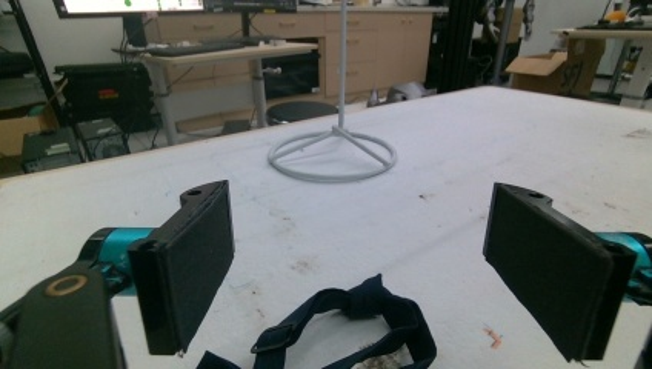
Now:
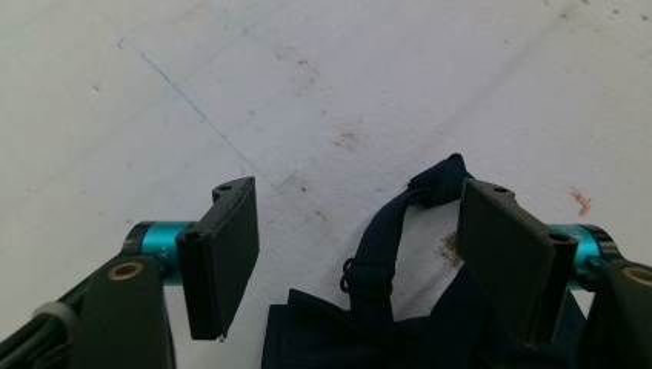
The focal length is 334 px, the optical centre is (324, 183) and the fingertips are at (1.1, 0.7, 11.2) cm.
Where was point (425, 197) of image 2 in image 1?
[344, 298]
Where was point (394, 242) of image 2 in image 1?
[304, 314]
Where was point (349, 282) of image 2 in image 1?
[259, 345]
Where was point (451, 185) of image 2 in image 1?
[369, 293]
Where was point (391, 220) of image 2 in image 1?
[309, 303]
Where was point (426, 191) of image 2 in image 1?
[346, 292]
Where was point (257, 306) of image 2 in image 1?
out of view
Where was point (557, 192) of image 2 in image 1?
[471, 326]
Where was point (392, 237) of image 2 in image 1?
[305, 312]
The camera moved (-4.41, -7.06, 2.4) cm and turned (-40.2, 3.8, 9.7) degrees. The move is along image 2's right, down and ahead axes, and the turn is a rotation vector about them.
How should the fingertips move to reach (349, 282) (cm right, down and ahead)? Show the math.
Match in image 1: (259, 345)
Lens distortion: small
With the camera's turn undone = (259, 345) rotated by (40.2, -3.8, -9.7) degrees = (248, 109)
Disparity in y = 109 - 282 = -173 px
Pixels from centre = 109 - 183 = -74 px
Depth = (focal length · move down - pixels from centre · move ahead) / disparity = (334 · (-7.06) - (-74) · 2.4) / (-173) = (-2358.04 - (-177.6)) / (-173) = -2180.44 / (-173) = 12.6 cm
Right of the camera = (x - centre x) · depth / focal length = (349 - 324) · 12.6 / 334 = 0.9 cm
Down from the camera = (y - centre y) · depth / focal length = (282 - 183) · 12.6 / 334 = 3.7 cm
Offset = (right, down, depth) - fingertips = (0.9, 3.7, 12.6) - (1.1, 0.7, 11.2) = (-0.2, 3.0, 1.4) cm
Would closing now pinch that exact spot? no
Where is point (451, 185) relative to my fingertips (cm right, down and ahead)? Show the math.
Match in image 1: (369, 293)
Lens distortion: small
With the camera's turn undone = (369, 293) rotated by (40.2, -3.8, -9.7) degrees = (344, 42)
Disparity in y = 42 - 185 = -143 px
Pixels from centre = 42 - 183 = -141 px
Depth = (focal length · move down - pixels from centre · move ahead) / disparity = (334 · (-7.06) - (-141) · 2.4) / (-143) = (-2358.04 - (-338.4)) / (-143) = -2019.64 / (-143) = 14.1 cm
Right of the camera = (x - centre x) · depth / focal length = (451 - 324) · 14.1 / 334 = 5.4 cm
Down from the camera = (y - centre y) · depth / focal length = (185 - 183) · 14.1 / 334 = 0.1 cm
Offset = (right, down, depth) - fingertips = (5.4, 0.1, 14.1) - (1.1, 0.7, 11.2) = (4.3, -0.6, 2.9) cm
Would closing now pinch that exact spot? no
